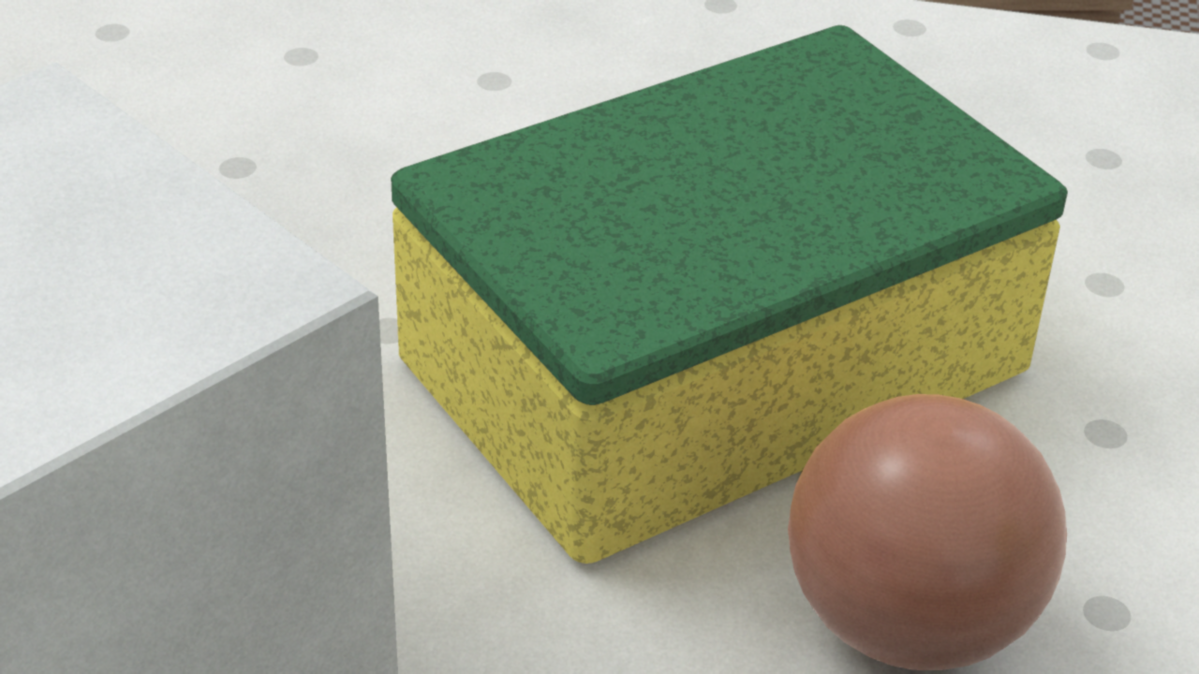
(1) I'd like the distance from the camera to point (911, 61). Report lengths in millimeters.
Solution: 430
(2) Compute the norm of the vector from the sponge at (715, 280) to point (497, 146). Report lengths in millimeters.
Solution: 48
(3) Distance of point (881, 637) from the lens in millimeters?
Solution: 282
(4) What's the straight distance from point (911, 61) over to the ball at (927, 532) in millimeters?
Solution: 179
